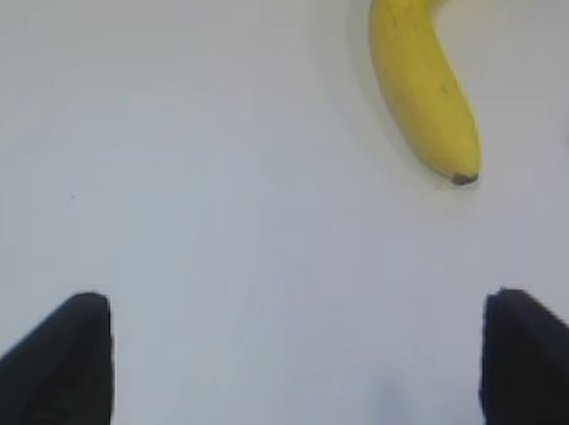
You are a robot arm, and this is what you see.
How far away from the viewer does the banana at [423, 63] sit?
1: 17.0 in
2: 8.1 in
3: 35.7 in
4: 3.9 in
1: 17.0 in
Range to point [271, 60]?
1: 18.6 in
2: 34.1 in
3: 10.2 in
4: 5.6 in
1: 18.6 in
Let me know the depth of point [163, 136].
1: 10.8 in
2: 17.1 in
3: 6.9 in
2: 17.1 in
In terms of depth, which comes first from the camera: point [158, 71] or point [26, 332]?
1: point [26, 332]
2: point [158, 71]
1: point [26, 332]
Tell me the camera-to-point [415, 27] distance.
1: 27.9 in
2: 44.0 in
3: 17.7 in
3: 17.7 in
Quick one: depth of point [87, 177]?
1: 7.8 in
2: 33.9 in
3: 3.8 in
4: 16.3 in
4: 16.3 in
